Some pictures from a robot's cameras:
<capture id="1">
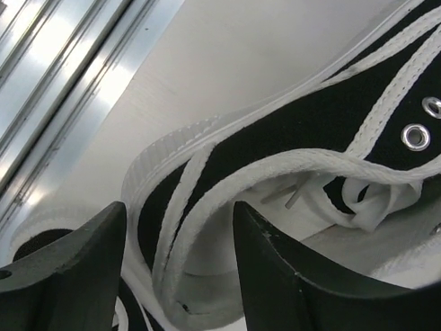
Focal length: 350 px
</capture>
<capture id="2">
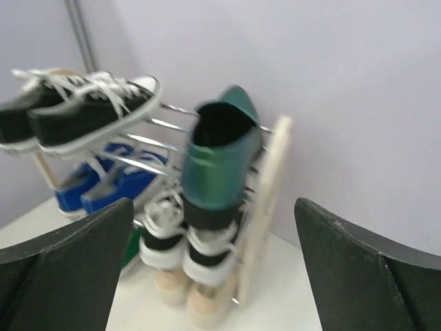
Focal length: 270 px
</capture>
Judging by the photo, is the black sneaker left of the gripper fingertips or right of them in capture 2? Left
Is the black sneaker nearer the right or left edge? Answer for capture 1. Right
